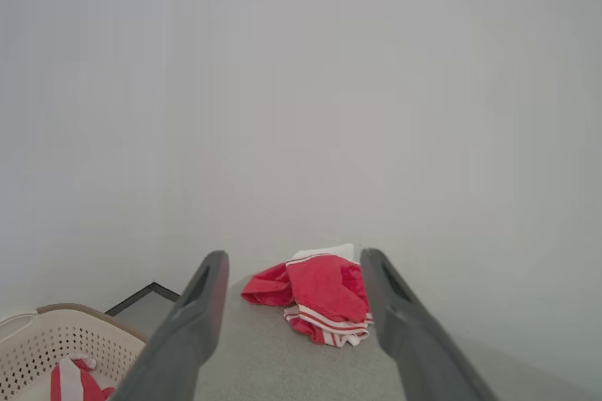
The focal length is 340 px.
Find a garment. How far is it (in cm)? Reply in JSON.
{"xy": [313, 285], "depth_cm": 39.2}
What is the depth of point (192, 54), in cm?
65.6
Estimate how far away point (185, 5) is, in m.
0.633
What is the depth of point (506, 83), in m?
0.481
